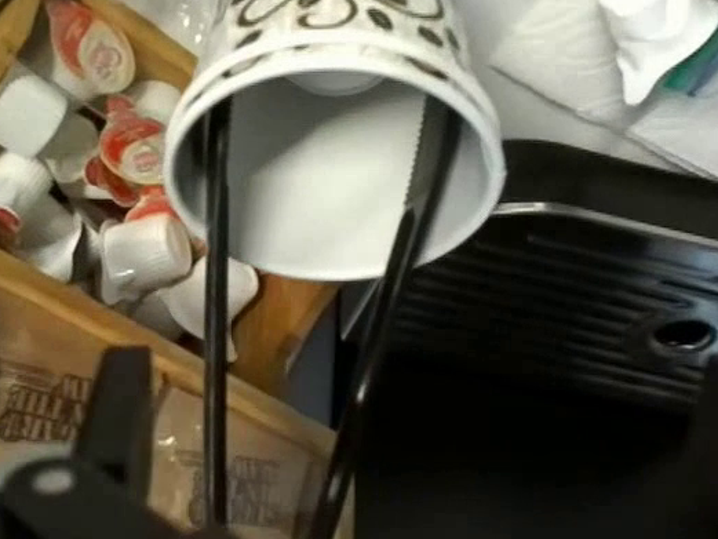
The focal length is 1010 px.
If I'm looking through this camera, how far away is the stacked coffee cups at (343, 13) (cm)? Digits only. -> 24.8
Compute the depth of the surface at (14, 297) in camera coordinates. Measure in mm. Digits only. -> 286
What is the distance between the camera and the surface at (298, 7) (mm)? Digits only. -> 252
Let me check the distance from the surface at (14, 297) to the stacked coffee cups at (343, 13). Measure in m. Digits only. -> 0.125
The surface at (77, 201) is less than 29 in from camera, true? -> yep
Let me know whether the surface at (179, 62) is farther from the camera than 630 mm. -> nope
